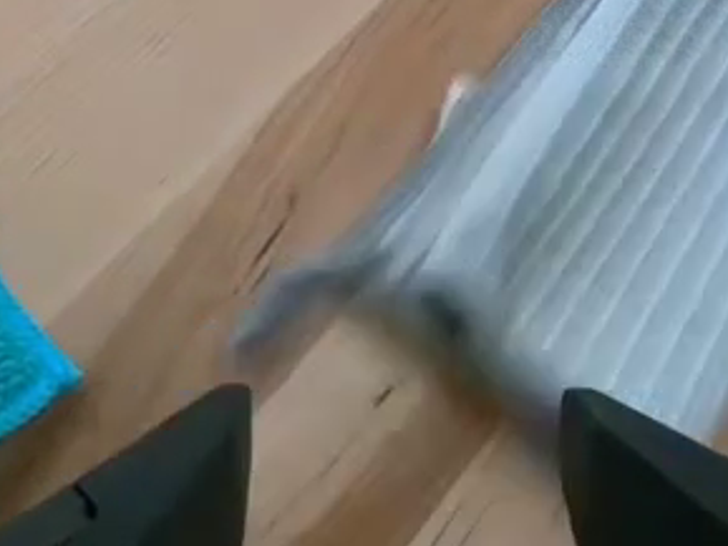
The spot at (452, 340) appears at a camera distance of 193 mm.
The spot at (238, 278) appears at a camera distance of 180 mm.
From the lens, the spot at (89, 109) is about 178 mm away.
